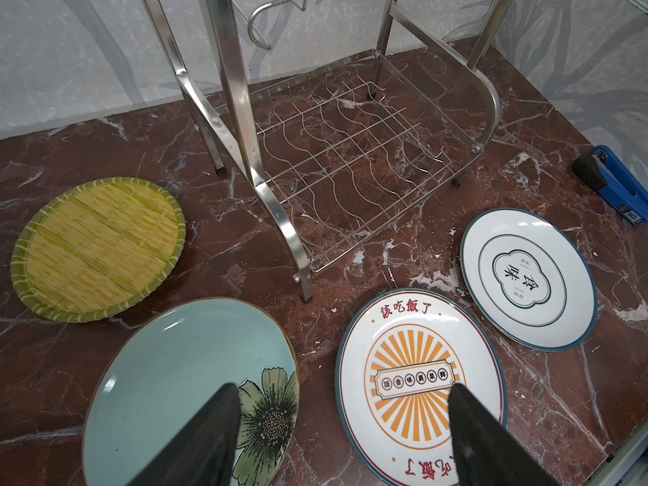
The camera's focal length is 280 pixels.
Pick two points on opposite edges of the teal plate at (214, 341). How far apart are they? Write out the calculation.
True size ≈ 19.7 cm
Opposite edges: (94, 394), (298, 394)
Size in pixels = 298 − 94 = 204 px
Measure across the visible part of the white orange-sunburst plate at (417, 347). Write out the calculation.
True size ≈ 19.7 cm
Opposite edges: (364, 461), (469, 314)
Size in pixels = √((469 − 364)² + (461 − 314)²) = 181 px
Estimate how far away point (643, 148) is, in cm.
55.2
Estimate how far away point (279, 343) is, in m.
0.316
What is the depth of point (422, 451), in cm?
30.2
